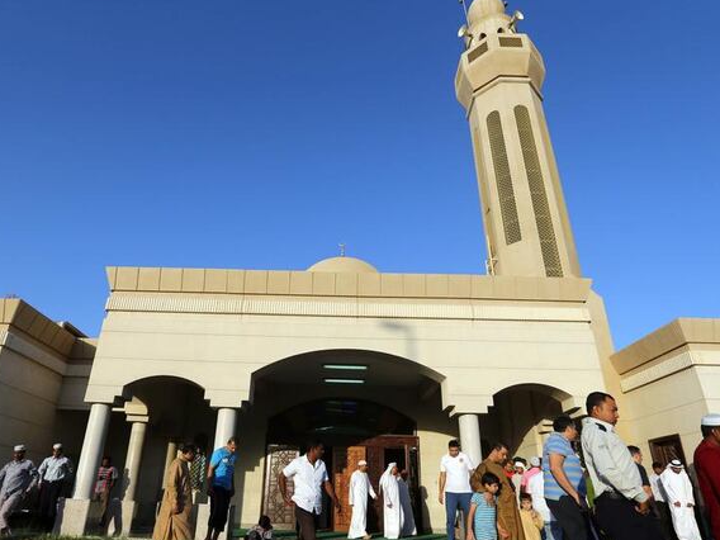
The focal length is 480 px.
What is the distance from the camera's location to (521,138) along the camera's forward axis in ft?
63.2

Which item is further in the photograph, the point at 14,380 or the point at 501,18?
the point at 501,18

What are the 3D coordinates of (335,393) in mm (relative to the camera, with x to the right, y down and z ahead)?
(-752, 3709, 14123)

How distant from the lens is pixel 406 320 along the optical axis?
35.8 feet

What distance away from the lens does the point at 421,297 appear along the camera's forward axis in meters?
11.1

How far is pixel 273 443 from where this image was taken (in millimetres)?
13485

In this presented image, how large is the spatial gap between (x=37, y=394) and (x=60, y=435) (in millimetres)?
1782

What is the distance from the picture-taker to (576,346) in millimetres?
10889

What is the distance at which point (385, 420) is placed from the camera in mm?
13923

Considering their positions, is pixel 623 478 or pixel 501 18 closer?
pixel 623 478

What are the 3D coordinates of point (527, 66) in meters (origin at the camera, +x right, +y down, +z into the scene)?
(6.88, -8.33, 20.75)

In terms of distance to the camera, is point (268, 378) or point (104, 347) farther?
point (268, 378)

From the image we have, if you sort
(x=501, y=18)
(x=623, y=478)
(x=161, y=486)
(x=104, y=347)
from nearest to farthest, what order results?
(x=623, y=478)
(x=104, y=347)
(x=161, y=486)
(x=501, y=18)

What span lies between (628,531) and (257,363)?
811 cm

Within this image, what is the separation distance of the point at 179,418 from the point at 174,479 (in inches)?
333

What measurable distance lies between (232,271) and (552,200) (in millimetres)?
12279

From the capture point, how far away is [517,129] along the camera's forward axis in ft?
63.8

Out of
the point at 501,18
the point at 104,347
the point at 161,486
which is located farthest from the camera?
the point at 501,18

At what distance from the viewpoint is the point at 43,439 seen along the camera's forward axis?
11210mm

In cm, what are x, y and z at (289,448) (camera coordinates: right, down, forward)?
(-204, 516, 1352)

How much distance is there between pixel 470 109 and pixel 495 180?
4.89 m

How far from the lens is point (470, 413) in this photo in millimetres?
10198

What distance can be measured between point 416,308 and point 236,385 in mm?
4330
